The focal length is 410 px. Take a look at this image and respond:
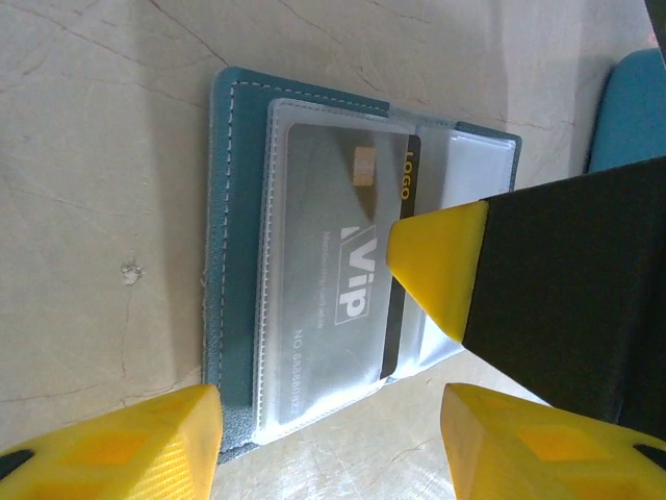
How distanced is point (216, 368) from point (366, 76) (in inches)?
3.76

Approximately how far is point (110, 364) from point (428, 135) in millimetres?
111

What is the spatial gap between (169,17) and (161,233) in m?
0.046

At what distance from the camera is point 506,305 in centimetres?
9.2

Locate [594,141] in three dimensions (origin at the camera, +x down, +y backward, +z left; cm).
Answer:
(-7.5, -27.7, -18.3)

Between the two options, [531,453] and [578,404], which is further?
[578,404]

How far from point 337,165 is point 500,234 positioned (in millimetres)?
45

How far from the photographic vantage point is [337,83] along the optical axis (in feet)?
0.389

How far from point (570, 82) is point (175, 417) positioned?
0.879 feet

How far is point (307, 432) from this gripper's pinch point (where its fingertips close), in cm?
5.6

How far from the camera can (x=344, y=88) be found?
12.1 centimetres

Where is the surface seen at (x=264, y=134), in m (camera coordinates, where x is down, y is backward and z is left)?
(-0.027, -0.096, 0.015)

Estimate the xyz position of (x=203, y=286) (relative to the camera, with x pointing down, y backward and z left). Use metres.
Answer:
(0.009, -0.103, 0.031)

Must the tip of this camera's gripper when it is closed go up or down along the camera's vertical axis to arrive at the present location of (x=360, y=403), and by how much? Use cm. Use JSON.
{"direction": "down", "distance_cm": 2.4}

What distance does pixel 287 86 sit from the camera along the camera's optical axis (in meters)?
0.098

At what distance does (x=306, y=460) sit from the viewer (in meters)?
0.144

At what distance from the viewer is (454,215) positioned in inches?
3.83

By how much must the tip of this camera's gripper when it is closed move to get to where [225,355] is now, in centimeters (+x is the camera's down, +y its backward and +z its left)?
(-0.9, -1.0, 2.6)

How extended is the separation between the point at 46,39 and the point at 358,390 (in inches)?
4.65

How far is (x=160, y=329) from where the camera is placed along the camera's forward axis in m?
0.098

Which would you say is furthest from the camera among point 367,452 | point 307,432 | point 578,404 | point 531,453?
point 367,452

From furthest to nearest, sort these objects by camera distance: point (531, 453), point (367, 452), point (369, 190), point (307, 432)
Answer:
point (367, 452) → point (307, 432) → point (369, 190) → point (531, 453)

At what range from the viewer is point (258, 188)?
0.322 feet

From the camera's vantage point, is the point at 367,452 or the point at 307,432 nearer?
the point at 307,432

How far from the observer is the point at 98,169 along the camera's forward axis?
8.2 cm

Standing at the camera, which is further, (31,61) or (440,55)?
(440,55)

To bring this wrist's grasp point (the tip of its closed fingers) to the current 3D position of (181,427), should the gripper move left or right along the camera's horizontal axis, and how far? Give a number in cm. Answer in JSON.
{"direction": "left", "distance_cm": 2.6}
